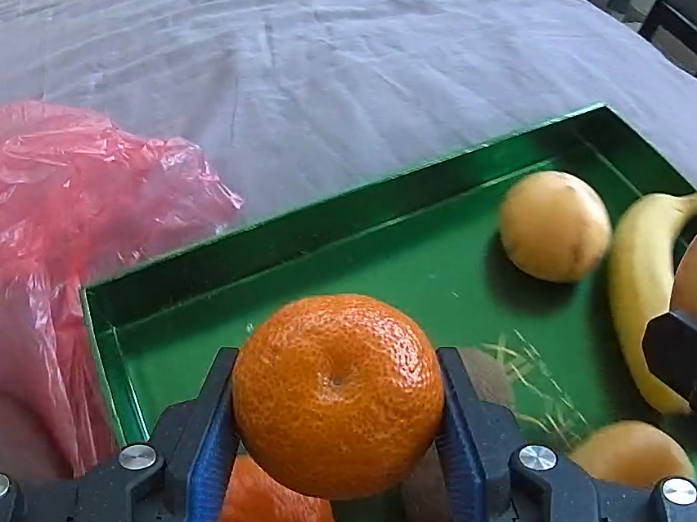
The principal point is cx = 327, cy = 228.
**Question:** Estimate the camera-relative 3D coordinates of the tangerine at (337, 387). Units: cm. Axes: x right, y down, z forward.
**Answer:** (0.1, 2.9, 9.1)

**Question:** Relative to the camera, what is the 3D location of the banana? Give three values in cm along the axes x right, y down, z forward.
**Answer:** (13.6, 1.4, 19.0)

